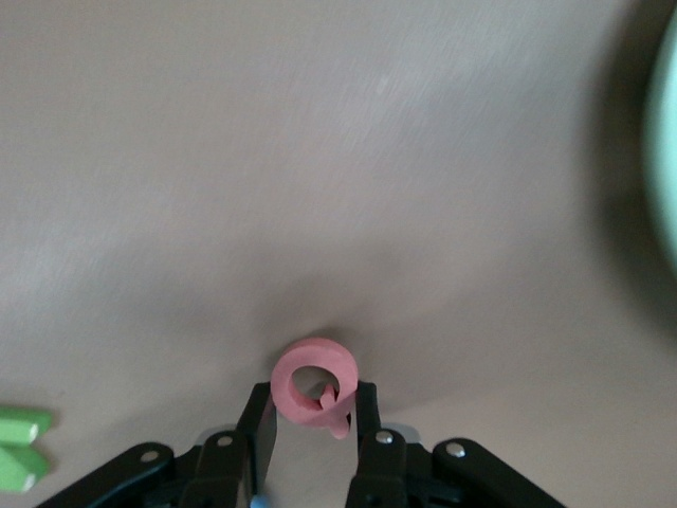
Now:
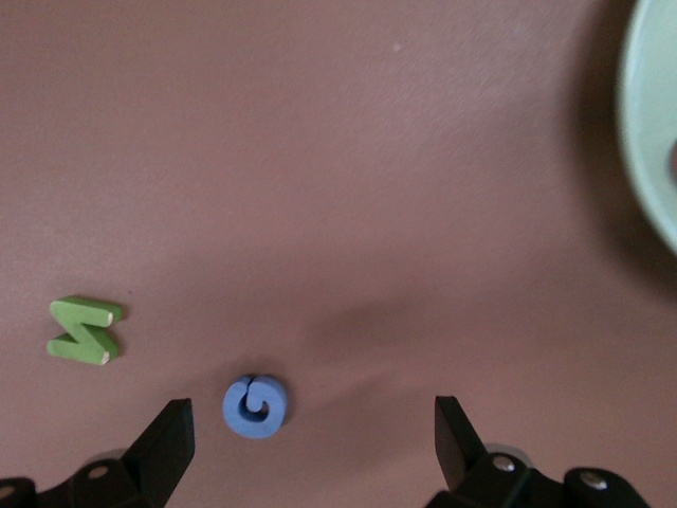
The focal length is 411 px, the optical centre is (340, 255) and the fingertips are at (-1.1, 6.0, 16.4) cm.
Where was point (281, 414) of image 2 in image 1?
out of view
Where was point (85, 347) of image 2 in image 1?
[0, 472]
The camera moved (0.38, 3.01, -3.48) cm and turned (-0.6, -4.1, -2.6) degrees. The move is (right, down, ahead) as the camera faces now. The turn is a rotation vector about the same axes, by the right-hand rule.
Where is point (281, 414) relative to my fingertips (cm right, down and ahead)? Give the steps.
In image 1: out of view, so can't triangulate
Depth by eye ≈ 20.1 cm
Right of the camera = (x - centre x) * depth / focal length = (281 - 340) * 20.1 / 411 = -2.9 cm
Down from the camera = (y - centre y) * depth / focal length = (414 - 255) * 20.1 / 411 = 7.8 cm
Offset = (right, down, depth) - fingertips = (-2.9, 7.8, 20.1) - (-1.1, 6.0, 16.4) = (-1.8, 1.8, 3.7) cm
Between the fingers? no
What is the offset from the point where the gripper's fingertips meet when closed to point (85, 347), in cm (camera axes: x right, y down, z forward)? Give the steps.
In image 1: (0, 472)
Lens distortion: small
Without the rotation = (0, 472) rotated by (0.6, 4.1, 2.6) degrees = (40, 441)
Parallax in y = 441 - 347 = 94 px
Pixels from centre = 441 - 255 = 186 px
Depth = (focal length * move down - pixels from centre * move ahead) / parallax = (411 * 3.01 - 186 * (-3.48)) / 94 = (1237.11 - (-647.28)) / 94 = 1884.39 / 94 = 20.0 cm
Right of the camera ≈ -12.6 cm
Down from the camera ≈ 4.6 cm
Offset = (right, down, depth) - fingertips = (-12.6, 4.6, 20.0) - (-1.1, 6.0, 16.4) = (-11.5, -1.4, 3.6) cm
Between the fingers? no
